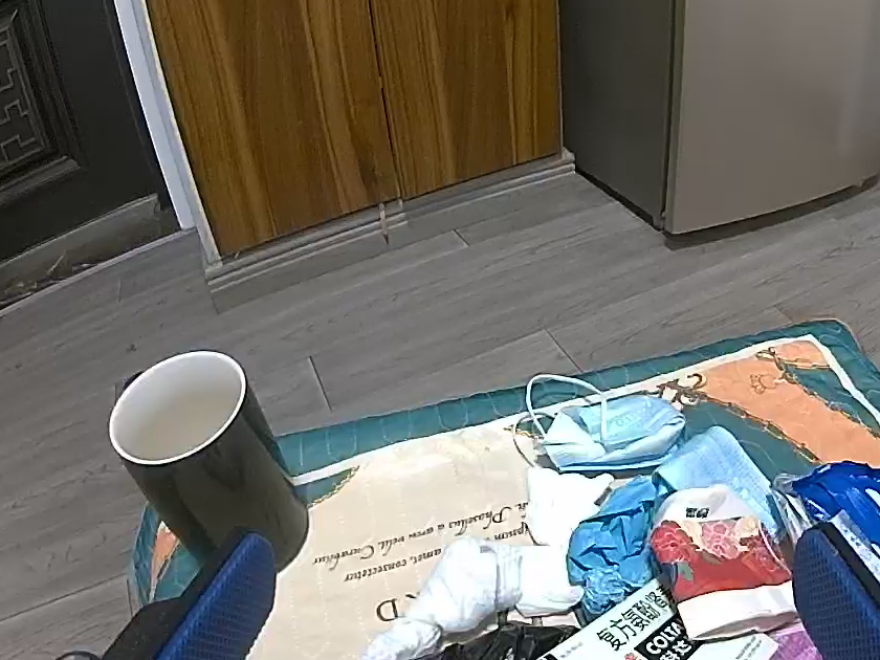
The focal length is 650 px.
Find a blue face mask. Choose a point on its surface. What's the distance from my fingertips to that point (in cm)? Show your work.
Where the fingertips would meet: at (532, 527), depth ≈ 13.1 cm
Blue face mask: at (632, 432), depth ≈ 38.4 cm
Forward = object depth - fingertip depth = 38.4 - 13.1 = 25.3 cm
Right of the fingertips ≈ 6.0 cm
Down from the fingertips ≈ 0.9 cm
Distance = √(forward² + right² + down²) = √(25.3² + 6.0² + 0.9²) = 26.0 cm
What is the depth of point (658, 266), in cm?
96.3
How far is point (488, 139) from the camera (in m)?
0.994
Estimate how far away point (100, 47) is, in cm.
97.5
